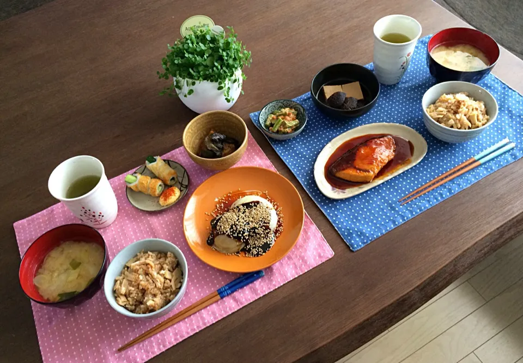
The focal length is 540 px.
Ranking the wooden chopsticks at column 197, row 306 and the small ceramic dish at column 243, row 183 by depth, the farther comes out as the small ceramic dish.
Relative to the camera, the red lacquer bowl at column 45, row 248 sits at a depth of 0.682 m.
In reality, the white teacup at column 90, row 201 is 0.065 m wide.
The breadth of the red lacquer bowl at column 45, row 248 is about 0.118 m.
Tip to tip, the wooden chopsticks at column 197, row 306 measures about 0.203 m.
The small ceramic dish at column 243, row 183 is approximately 0.165 m in width.
